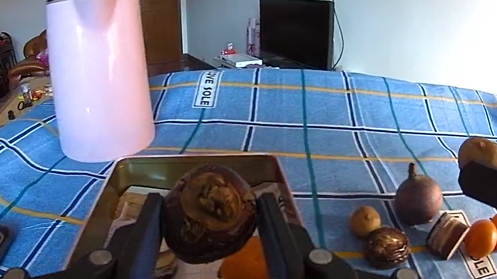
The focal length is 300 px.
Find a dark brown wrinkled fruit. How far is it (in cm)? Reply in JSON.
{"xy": [212, 219], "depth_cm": 10.2}
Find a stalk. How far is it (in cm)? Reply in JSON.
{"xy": [412, 170], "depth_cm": 22.5}
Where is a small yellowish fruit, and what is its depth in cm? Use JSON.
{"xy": [365, 221], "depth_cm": 21.4}
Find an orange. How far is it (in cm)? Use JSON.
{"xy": [249, 274], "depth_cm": 16.4}
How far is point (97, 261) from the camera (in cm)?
7.5
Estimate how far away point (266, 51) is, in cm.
222.6
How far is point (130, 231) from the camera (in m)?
0.095
